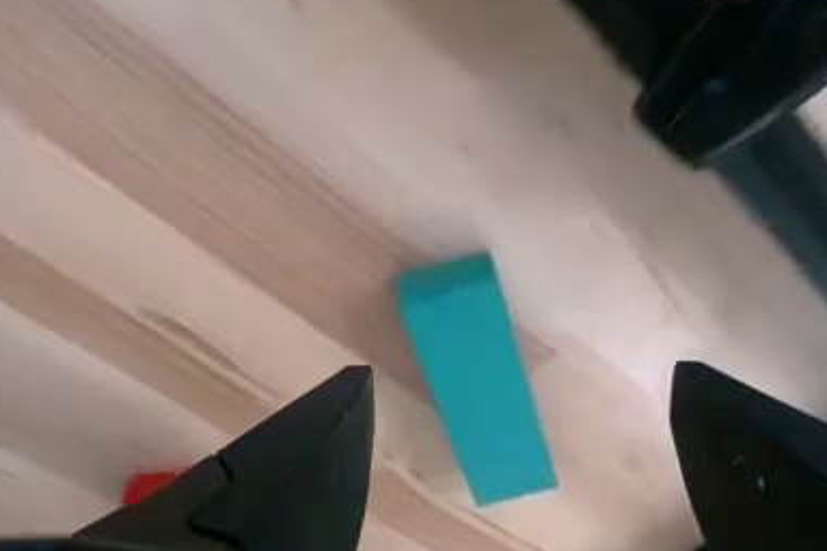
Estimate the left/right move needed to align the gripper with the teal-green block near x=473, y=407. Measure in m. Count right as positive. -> -0.008
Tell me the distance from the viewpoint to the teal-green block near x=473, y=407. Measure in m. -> 0.178
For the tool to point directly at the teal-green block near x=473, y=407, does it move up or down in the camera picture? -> down
